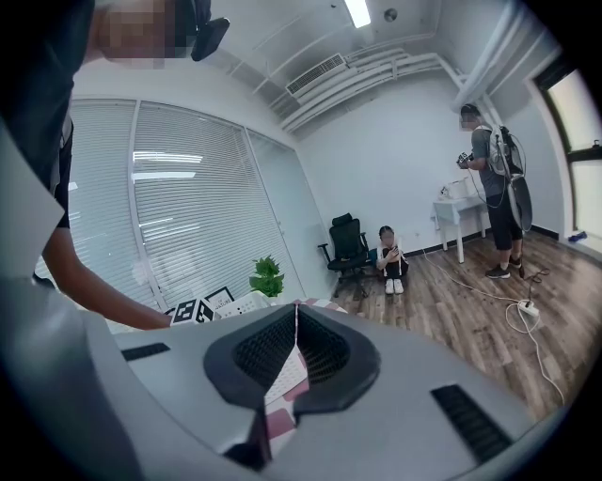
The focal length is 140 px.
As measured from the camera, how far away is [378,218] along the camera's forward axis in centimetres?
202.3

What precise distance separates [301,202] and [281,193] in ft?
1.28

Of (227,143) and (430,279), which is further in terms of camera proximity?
(430,279)

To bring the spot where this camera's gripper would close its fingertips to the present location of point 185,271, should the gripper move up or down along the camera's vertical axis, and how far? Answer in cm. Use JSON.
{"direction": "down", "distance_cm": 14.8}

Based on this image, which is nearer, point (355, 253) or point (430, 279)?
point (430, 279)

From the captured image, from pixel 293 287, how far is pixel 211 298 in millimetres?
775

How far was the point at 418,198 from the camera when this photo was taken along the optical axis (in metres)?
1.69

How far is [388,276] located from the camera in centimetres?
151.3

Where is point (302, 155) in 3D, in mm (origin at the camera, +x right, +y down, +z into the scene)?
(25, -1414, 2326)

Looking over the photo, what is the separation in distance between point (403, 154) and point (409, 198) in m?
0.66

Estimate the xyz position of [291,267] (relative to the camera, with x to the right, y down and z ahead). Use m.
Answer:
(-0.097, 0.314, 1.369)

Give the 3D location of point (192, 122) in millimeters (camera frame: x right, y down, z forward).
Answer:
(-890, -925, 806)

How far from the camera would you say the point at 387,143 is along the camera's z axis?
5.629 feet

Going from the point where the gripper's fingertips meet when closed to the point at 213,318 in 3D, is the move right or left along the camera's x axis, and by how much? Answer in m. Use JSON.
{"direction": "left", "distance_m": 0.189}

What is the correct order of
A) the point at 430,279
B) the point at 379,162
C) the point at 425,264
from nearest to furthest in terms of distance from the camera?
1. the point at 430,279
2. the point at 425,264
3. the point at 379,162

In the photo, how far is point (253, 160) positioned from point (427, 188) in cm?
232.9

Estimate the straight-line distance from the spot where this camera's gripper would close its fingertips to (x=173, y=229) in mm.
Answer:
880

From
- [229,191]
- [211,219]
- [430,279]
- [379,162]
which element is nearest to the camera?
[211,219]

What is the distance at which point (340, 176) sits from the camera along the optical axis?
213.8 cm

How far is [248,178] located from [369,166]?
1748mm

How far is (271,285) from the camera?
2.202 ft

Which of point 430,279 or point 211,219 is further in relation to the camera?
point 430,279

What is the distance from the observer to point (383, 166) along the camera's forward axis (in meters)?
1.83

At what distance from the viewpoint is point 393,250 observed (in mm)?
1405

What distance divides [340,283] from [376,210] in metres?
1.25

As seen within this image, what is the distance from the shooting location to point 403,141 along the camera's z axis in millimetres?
1589

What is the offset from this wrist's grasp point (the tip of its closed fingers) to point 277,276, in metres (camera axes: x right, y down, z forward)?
(-0.109, 0.156, 0.590)
